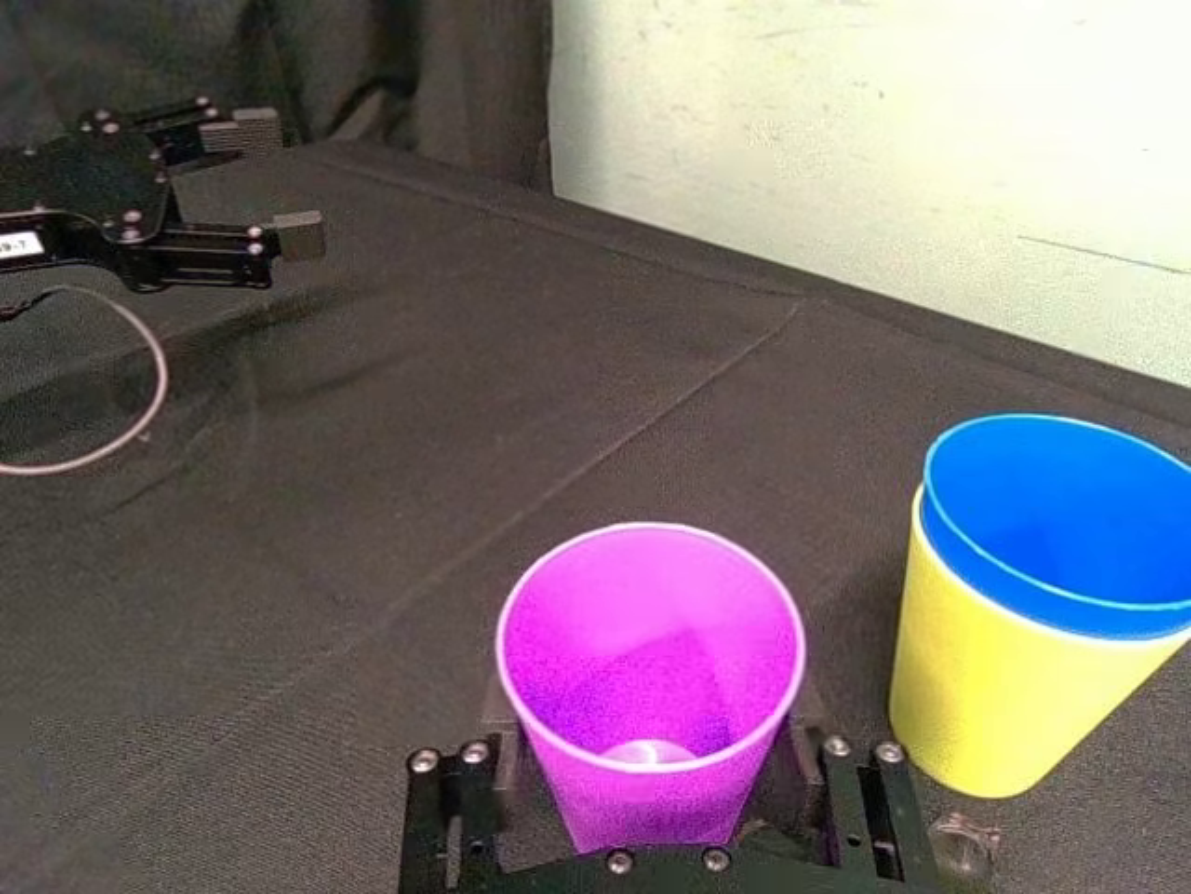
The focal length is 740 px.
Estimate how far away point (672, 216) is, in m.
0.877
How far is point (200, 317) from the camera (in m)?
0.459
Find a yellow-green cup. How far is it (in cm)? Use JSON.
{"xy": [1005, 708], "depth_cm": 17.2}
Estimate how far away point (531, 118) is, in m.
0.743
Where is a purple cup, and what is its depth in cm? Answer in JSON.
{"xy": [652, 691], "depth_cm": 20.7}
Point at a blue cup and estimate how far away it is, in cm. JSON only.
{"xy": [1061, 505], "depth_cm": 19.3}
